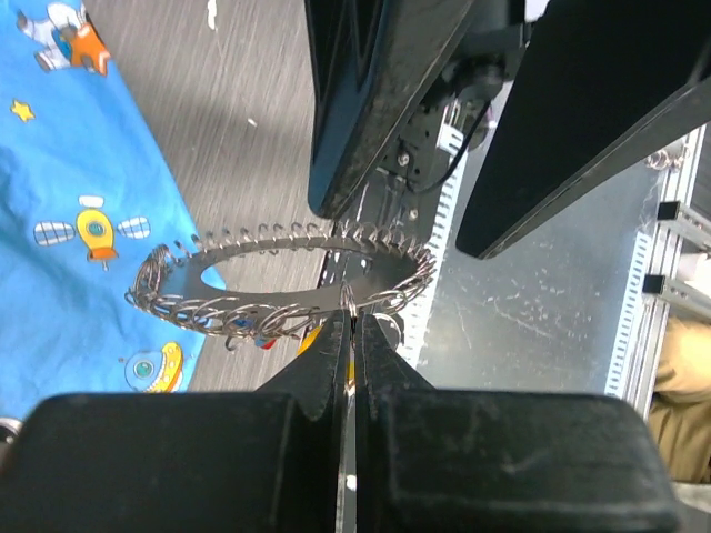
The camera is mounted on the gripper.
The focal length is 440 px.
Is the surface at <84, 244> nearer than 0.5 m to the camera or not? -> yes
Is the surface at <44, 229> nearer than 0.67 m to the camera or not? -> yes
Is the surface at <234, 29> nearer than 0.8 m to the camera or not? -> yes
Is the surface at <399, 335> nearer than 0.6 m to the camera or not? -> yes
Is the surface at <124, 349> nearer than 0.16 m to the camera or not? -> no
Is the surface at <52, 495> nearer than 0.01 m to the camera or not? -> no
